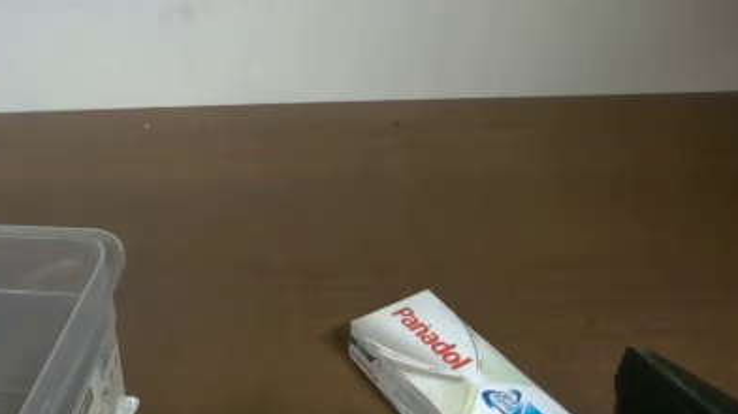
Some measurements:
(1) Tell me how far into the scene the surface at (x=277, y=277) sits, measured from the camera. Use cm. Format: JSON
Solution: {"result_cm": 38.6}
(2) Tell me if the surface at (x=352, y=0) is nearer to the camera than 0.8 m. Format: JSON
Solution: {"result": true}
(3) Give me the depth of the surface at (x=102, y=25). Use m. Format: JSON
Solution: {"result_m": 0.548}
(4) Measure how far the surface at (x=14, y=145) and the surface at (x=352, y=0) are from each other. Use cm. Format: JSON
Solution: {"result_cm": 34.5}
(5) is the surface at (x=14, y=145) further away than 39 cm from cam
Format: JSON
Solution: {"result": true}
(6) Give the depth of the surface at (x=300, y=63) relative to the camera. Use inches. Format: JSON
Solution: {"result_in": 23.5}
